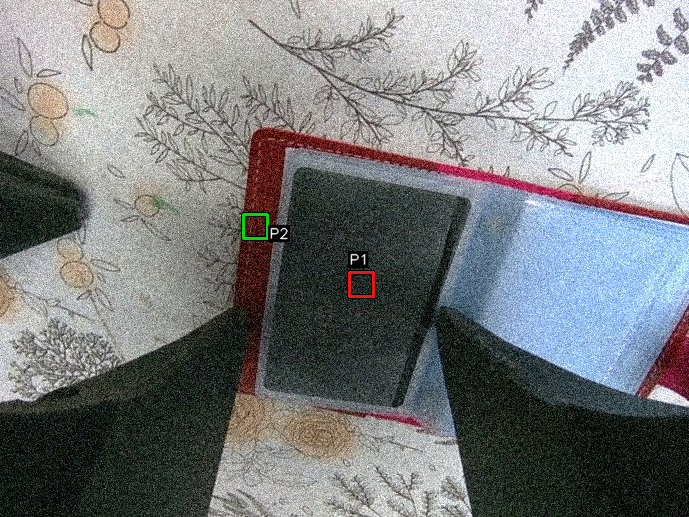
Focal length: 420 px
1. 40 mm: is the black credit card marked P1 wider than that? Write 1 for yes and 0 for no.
1
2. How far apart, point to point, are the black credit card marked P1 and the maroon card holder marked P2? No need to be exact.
42 mm
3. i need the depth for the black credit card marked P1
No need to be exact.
149 mm
